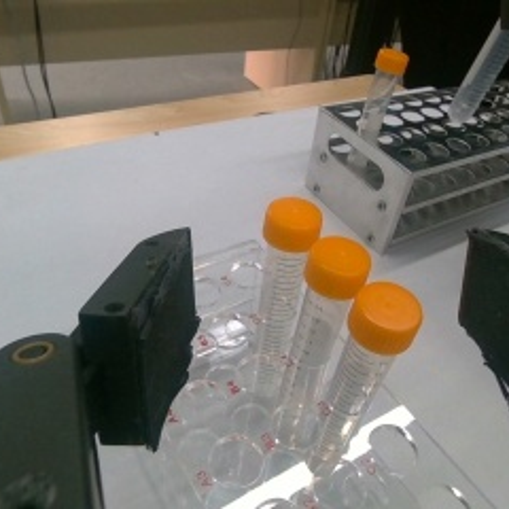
* **closer: the orange-capped tube @ (387, 310) or the orange screw cap @ (293, 219):** orange-capped tube
